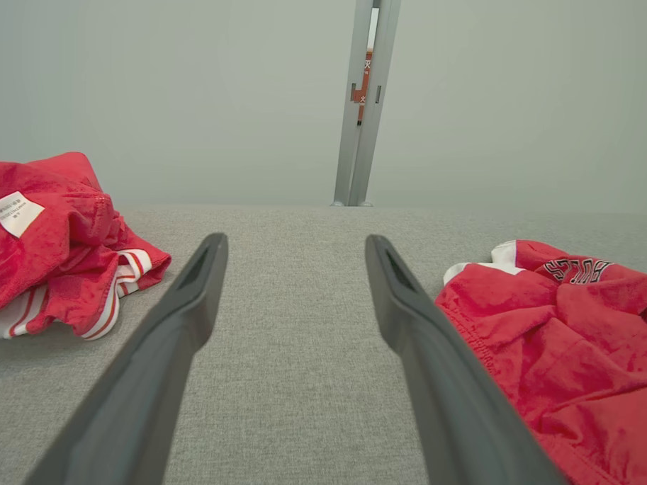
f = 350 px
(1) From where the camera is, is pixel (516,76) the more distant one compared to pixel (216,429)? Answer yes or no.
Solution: Yes.
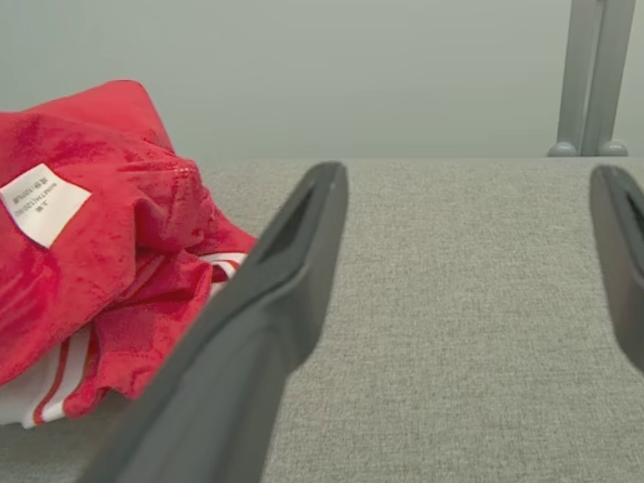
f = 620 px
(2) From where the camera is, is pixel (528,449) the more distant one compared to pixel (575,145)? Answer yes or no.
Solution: No.
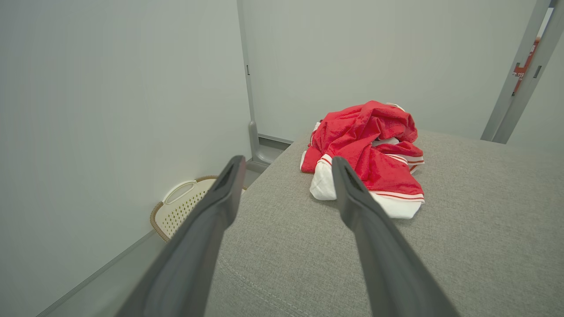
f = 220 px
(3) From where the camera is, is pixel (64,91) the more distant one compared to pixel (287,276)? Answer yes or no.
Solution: Yes.
